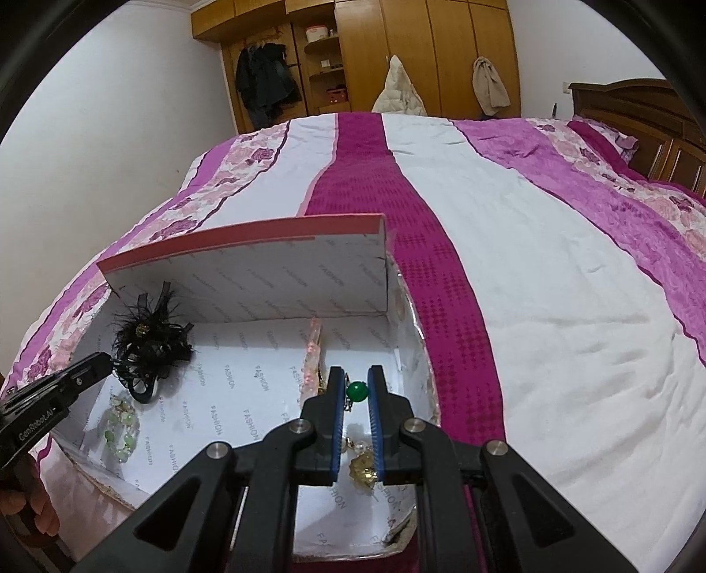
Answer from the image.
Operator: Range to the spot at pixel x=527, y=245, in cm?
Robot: The camera is 24.8 centimetres from the spot at pixel x=527, y=245.
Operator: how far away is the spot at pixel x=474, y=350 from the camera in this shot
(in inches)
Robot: 6.4 inches or so.
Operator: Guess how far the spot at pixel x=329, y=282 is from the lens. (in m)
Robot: About 0.183 metres.
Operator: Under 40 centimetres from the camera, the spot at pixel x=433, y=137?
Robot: No.
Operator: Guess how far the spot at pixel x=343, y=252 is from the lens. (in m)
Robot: Roughly 0.163 metres from the viewpoint.
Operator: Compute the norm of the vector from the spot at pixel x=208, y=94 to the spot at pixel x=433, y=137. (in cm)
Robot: About 259.7 centimetres, straight-line.
